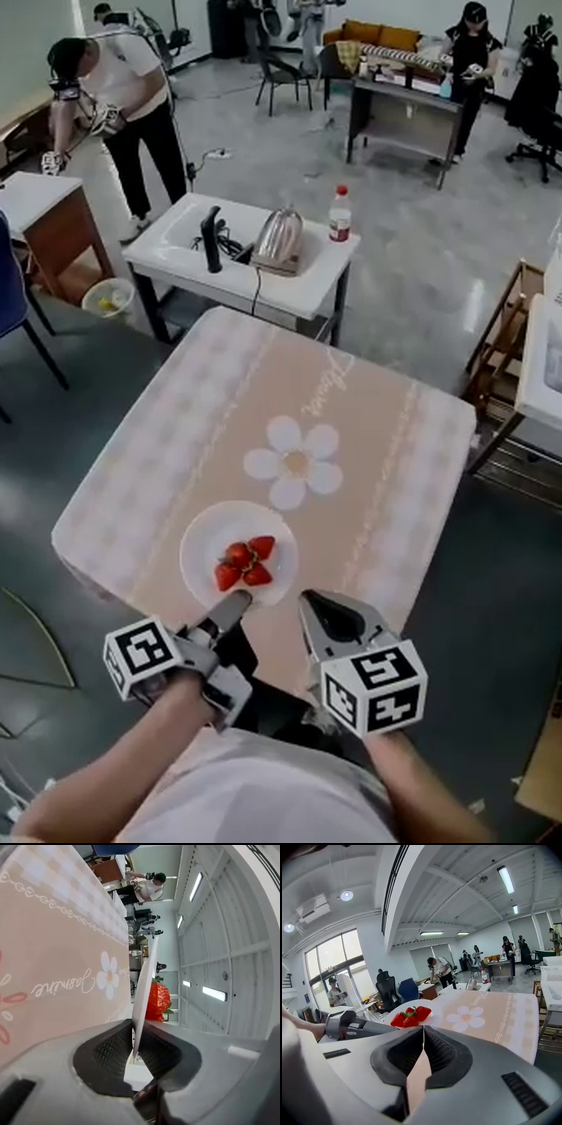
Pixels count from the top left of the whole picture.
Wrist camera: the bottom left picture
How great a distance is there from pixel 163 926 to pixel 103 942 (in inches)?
197.52

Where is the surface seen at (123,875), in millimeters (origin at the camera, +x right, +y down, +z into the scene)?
(-241, -1648, 1022)

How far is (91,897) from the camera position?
221 millimetres

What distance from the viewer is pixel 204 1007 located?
359.5 centimetres

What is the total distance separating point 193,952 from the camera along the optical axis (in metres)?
4.03

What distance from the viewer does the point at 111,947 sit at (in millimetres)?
384

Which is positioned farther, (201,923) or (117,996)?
(201,923)

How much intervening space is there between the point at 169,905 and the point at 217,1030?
5.50 metres

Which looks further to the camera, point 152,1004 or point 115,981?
point 115,981

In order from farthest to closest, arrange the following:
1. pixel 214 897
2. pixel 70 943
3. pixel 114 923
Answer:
pixel 214 897 > pixel 114 923 > pixel 70 943

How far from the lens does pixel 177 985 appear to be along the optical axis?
195.54 inches

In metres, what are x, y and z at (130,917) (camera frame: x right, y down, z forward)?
(-0.087, -0.649, 0.847)

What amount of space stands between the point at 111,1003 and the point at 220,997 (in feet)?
8.34

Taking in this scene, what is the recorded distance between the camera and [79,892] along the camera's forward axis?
17.2 cm

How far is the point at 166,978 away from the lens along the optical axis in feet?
16.15

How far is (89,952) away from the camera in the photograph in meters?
0.25
